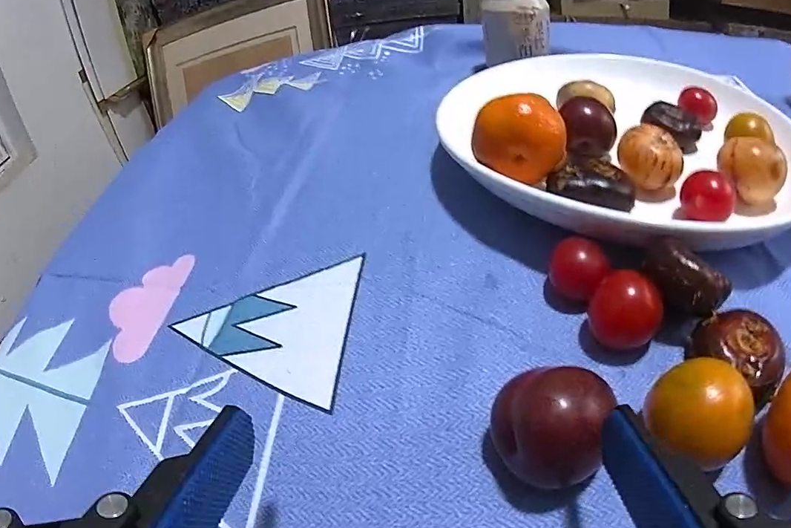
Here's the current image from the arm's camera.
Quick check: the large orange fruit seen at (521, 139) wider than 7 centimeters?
Nope

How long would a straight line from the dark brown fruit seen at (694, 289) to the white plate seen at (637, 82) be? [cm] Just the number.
25.7

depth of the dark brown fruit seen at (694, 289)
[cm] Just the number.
15.1

